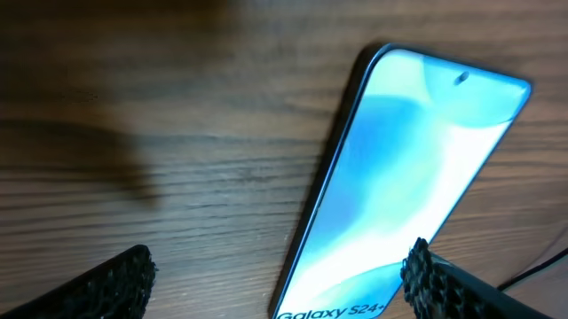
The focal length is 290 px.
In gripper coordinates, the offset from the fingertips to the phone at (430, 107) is 54 millimetres right, 43 millimetres up and 32 millimetres forward.
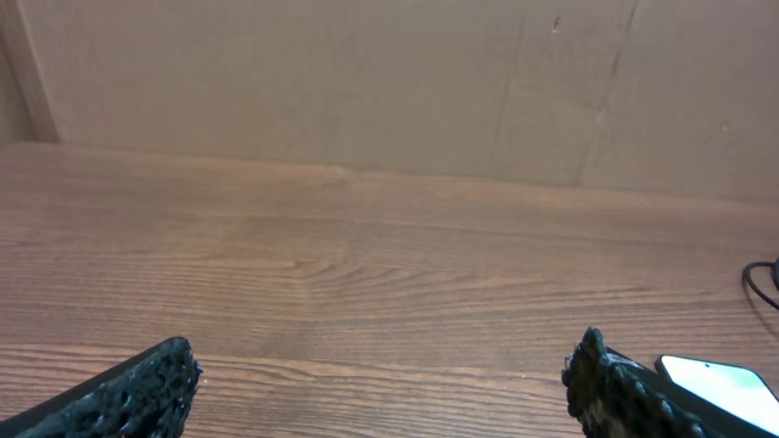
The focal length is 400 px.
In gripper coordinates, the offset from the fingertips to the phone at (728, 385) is 260 millimetres right, 174 millimetres down and 144 millimetres forward.
